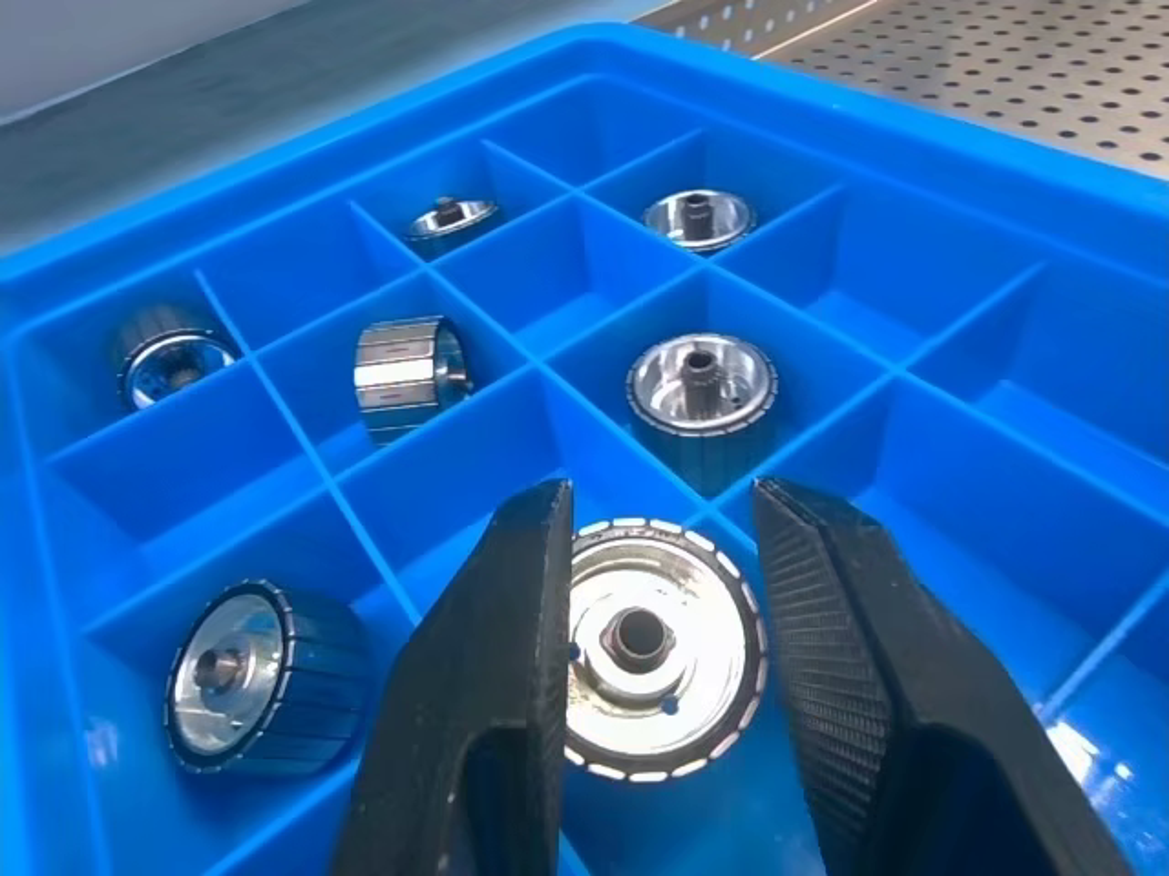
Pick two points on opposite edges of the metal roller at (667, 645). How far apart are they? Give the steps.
True span ≈ 3.7 cm
Edges: (664, 781), (671, 523)
Apparent span = sqrt((671 - 664)^2 + (781 - 523)^2) = 258 px
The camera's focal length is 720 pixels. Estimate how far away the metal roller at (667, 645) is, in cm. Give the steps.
Depth = focal length * true span / apparent span = 720 * 3.7 / 258 = 10.3 cm
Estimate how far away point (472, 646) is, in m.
0.065
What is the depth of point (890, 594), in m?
0.068
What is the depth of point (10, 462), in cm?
15.1
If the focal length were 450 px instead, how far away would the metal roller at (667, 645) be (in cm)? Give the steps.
Depth = focal length * true span / apparent span = 450 * 3.7 / 258 = 6.5 cm
